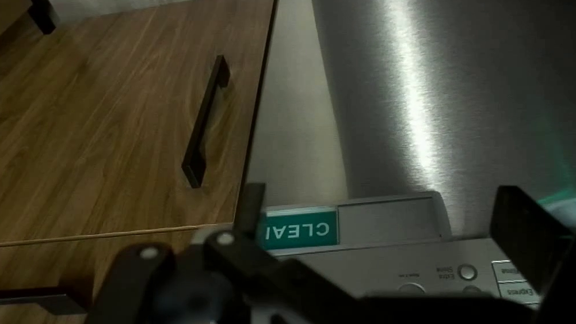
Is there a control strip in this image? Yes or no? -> Yes.
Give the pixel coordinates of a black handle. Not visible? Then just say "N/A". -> (x=200, y=123)
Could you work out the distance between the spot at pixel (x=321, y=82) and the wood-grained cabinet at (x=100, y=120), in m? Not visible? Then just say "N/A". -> Close to 0.316 metres.
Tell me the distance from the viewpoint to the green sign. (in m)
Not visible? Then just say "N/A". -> I'd estimate 0.361 metres.
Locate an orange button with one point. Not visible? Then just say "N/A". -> N/A
